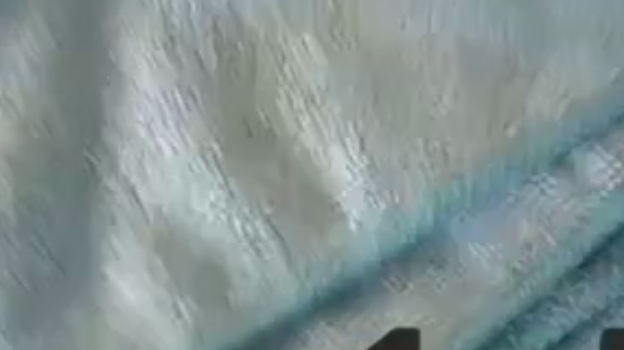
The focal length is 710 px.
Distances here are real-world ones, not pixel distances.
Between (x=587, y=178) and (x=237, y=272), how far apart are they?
2.74 inches

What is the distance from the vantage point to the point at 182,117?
15.3cm

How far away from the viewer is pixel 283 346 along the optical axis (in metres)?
0.14

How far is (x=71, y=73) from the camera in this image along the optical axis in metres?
0.17

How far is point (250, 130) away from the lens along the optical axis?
0.486ft

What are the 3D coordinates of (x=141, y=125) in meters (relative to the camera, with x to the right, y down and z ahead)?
(-0.034, -0.010, 0.157)

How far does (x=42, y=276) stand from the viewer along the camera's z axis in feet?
0.52

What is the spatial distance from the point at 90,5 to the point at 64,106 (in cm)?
2.3

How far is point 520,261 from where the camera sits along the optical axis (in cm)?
12.5

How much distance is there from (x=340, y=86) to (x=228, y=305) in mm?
48

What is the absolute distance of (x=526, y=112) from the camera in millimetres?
129

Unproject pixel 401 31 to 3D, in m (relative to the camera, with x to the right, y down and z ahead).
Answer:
(0.018, -0.028, 0.142)

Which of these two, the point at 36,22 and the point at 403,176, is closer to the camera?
the point at 403,176

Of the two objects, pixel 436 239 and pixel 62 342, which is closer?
pixel 436 239

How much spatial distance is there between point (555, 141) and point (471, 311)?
0.04 m

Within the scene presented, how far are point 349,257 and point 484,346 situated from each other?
1.22 inches

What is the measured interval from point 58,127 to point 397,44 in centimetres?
7.5

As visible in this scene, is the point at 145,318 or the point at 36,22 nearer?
the point at 145,318

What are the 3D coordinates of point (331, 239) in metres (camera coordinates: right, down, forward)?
(0.004, 0.012, 0.138)

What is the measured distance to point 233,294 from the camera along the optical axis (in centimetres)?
14.3

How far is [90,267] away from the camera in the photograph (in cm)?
15.6
